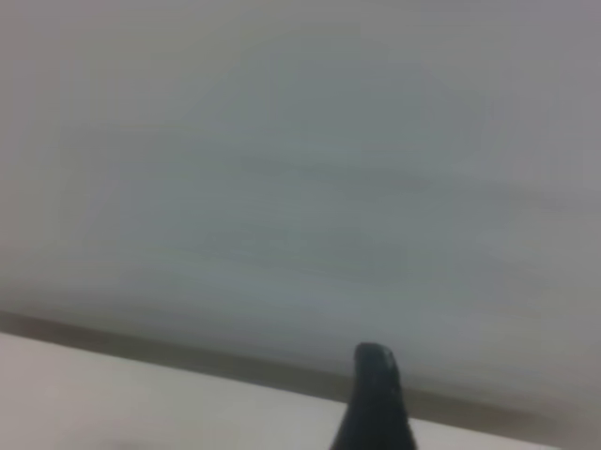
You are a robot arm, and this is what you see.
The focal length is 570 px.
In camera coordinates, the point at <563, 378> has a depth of 614 millimetres.
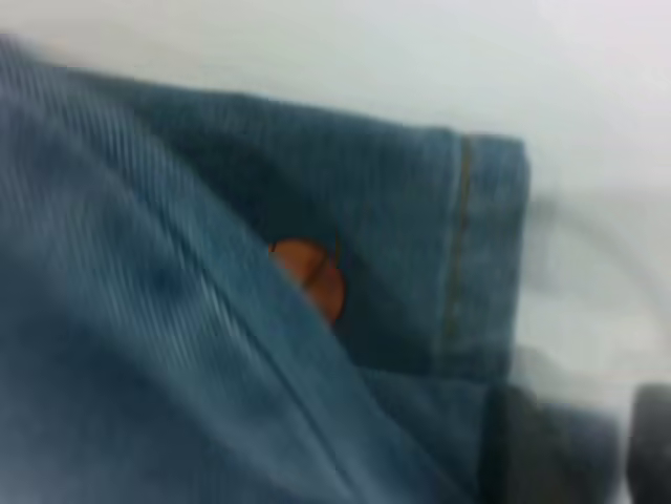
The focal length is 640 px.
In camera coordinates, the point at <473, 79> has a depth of 180 millimetres.
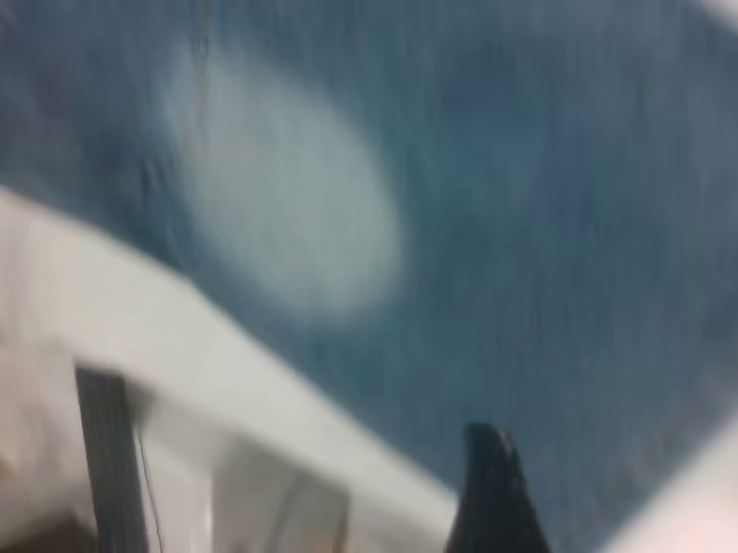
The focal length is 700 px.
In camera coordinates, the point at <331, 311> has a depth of 314 millimetres.
